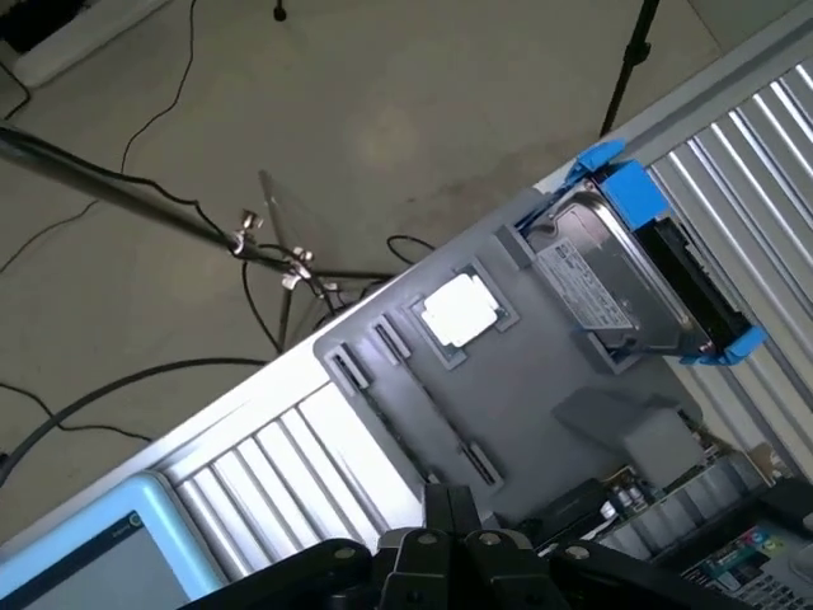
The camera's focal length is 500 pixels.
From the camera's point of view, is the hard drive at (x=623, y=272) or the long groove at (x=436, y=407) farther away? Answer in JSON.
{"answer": "long groove"}
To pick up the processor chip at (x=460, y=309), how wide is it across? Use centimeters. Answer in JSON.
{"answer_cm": 5.0}
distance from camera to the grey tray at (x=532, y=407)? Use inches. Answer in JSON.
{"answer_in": 14.4}
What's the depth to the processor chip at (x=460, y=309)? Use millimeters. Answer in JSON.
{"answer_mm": 356}
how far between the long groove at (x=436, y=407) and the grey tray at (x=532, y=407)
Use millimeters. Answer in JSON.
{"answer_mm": 71}
